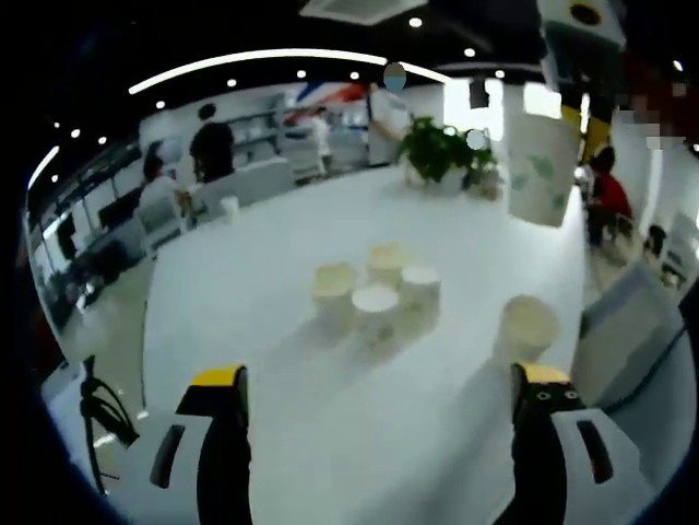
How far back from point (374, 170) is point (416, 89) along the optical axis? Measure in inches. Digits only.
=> 125.3
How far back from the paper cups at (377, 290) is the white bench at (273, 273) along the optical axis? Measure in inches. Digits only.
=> 7.4
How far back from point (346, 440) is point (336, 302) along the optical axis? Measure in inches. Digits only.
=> 3.2
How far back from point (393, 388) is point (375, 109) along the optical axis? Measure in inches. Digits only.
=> 40.8
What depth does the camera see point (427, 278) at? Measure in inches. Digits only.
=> 11.2
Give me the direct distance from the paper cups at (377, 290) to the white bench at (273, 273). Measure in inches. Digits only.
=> 11.2
